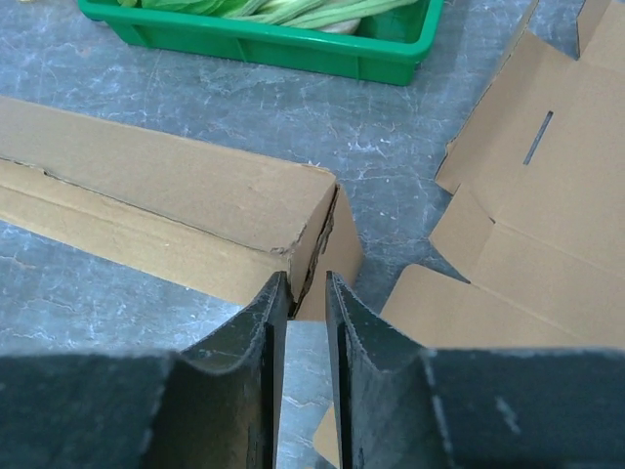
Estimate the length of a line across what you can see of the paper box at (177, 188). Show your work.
True span ≈ 6.6 cm
Edges: (158, 276), (189, 140)
Span in pixels = √((189 − 158)² + (276 − 140)²) = 139 px
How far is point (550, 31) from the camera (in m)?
0.374
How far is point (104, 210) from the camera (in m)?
0.172
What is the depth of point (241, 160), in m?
0.172
